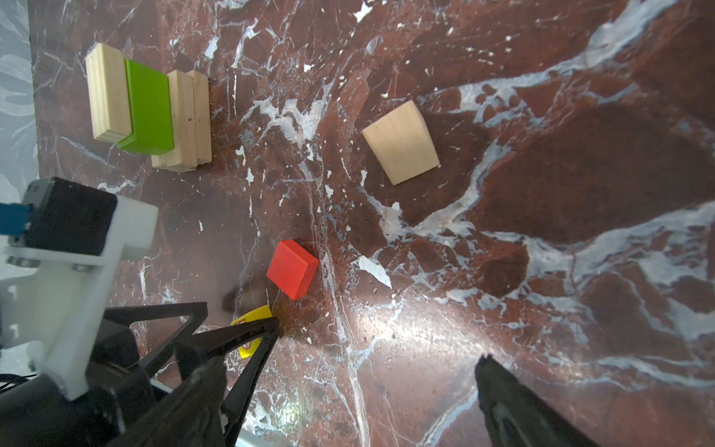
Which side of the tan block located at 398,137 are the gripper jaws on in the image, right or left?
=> Left.
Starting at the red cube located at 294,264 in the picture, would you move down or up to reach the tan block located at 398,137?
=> Up.
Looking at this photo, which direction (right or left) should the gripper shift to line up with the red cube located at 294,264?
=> Left.
